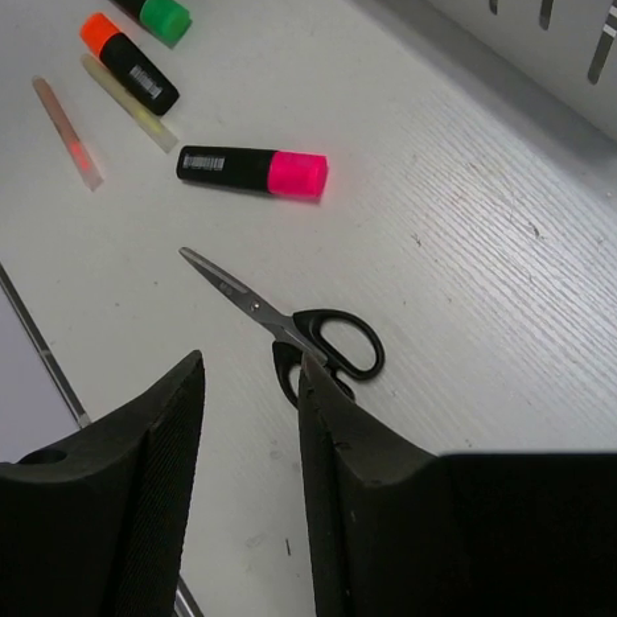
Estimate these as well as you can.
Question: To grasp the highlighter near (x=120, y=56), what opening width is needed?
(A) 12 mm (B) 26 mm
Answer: (B) 26 mm

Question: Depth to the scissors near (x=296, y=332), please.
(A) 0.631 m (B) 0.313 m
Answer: (B) 0.313 m

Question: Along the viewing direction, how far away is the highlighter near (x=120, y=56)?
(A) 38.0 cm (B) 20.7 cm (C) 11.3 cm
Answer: (A) 38.0 cm

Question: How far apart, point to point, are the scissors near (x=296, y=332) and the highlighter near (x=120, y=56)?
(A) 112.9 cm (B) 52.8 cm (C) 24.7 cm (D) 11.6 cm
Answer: (C) 24.7 cm

